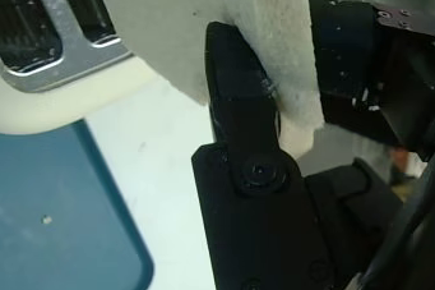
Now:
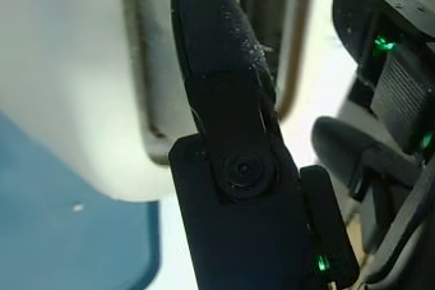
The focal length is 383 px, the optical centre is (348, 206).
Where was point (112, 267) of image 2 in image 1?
[107, 273]
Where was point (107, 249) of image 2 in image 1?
[94, 256]
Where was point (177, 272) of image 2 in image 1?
[176, 270]
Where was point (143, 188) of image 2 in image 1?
[29, 120]
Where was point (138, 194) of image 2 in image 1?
[27, 127]
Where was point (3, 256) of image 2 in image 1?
out of view
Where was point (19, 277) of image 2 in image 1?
out of view
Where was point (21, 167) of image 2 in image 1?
out of view
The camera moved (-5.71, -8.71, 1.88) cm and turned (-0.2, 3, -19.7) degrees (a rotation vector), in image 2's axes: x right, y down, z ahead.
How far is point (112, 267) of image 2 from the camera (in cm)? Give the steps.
Same point in image 1: (107, 273)
Lens distortion: small
With the camera's turn undone = (107, 273) rotated by (0.2, -3, 19.7) degrees = (70, 182)
Disparity in y = 182 - 267 = -85 px
Pixels from centre = 182 - 206 = -24 px
Depth = (focal length * move down - pixels from centre * move ahead) / disparity = (383 * (-8.71) - (-24) * 1.88) / (-85) = (-3335.93 - (-45.12)) / (-85) = -3290.81 / (-85) = 38.7 cm
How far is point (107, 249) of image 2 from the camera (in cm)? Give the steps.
Same point in image 1: (94, 256)
Lens distortion: small
With the camera's turn undone = (94, 256) rotated by (0.2, -3, 19.7) degrees = (63, 161)
Disparity in y = 161 - 249 = -88 px
Pixels from centre = 161 - 206 = -45 px
Depth = (focal length * move down - pixels from centre * move ahead) / disparity = (383 * (-8.71) - (-45) * 1.88) / (-88) = (-3335.93 - (-84.6)) / (-88) = -3251.33 / (-88) = 36.9 cm
